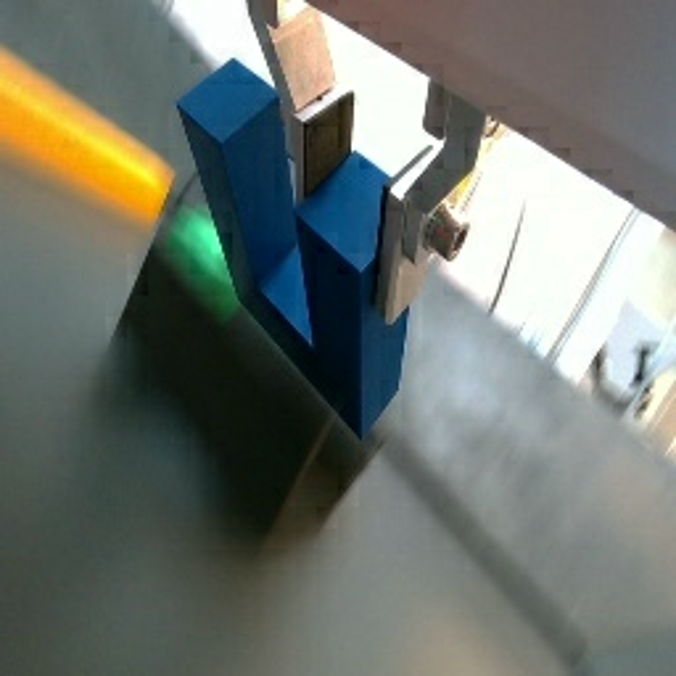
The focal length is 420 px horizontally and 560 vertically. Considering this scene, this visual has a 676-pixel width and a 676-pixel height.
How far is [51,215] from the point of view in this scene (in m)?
0.27

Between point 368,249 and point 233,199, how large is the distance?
6.9 centimetres

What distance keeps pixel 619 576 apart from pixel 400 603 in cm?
23.9

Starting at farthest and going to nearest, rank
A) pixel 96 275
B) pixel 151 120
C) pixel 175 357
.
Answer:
1. pixel 151 120
2. pixel 96 275
3. pixel 175 357

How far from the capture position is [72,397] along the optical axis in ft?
0.52

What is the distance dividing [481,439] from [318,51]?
0.33 m

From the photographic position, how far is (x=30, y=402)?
0.466 ft

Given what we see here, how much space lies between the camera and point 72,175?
1.134 ft

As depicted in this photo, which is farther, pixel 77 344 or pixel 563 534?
pixel 563 534

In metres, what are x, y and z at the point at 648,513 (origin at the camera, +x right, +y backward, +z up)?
(0.278, -0.357, -0.113)

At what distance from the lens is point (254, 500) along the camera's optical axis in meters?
0.17

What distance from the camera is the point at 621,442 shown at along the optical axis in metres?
0.39

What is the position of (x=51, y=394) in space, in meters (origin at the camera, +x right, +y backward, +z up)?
(-0.103, -0.151, -0.015)

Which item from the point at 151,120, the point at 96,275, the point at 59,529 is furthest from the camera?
the point at 151,120

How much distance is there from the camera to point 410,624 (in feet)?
0.64

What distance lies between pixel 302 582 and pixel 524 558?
24.5cm

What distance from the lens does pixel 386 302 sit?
12.7 centimetres

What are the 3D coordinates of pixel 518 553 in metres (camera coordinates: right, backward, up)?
(0.154, -0.336, -0.130)

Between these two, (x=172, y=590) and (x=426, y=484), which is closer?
(x=172, y=590)

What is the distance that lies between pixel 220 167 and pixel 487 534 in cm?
30.5

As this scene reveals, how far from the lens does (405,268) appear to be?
0.12m

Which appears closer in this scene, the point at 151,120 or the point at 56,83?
the point at 56,83

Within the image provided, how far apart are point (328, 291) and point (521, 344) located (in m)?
0.37
